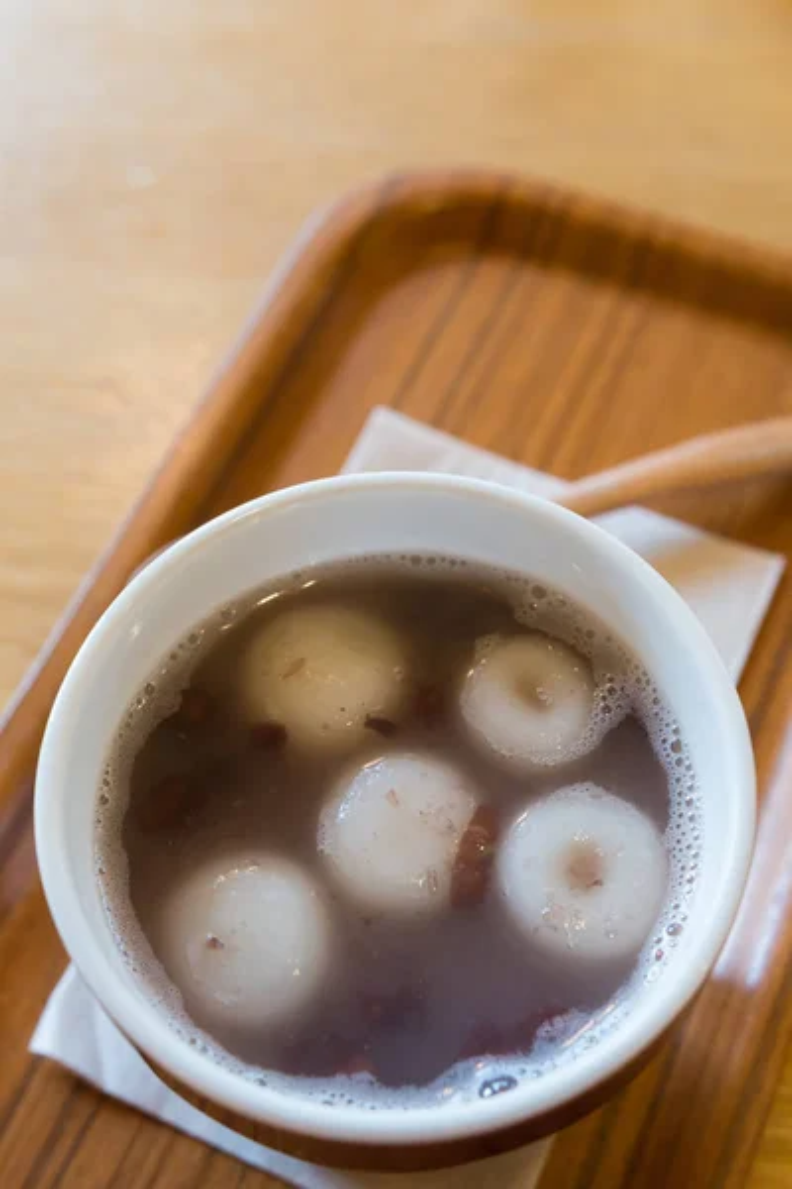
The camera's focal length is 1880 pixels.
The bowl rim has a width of eleven centimetres.
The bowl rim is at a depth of twenty-eight centimetres.
